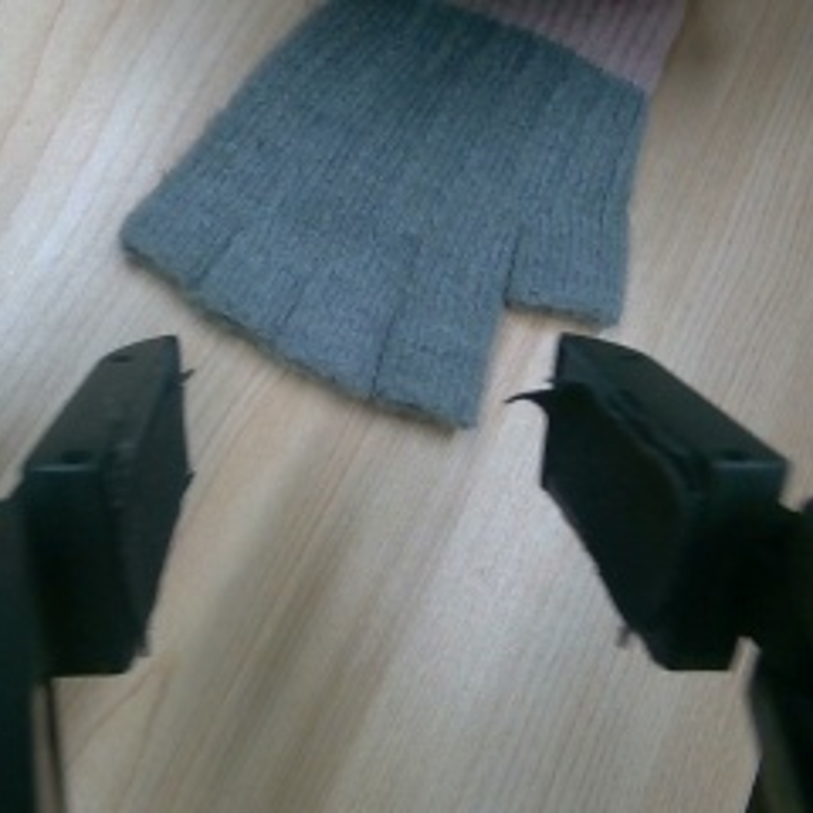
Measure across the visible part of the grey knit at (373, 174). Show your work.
Real size ≈ 10.9 cm
Edge pixels: (236, 99), (619, 310)
Size in pixels = sqrt((619 - 236)^2 + (310 - 99)^2) = 437 px
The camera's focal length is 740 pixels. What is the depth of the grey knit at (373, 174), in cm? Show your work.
Distance = focal length * real size / size in pixels = 740 * 10.9 / 437 = 18.5 cm
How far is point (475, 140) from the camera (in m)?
0.190
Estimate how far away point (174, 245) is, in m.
0.173
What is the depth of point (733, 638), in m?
0.081
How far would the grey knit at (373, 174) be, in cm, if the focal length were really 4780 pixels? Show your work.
Distance = focal length * real size / size in pixels = 4780 * 10.9 / 437 = 119.2 cm
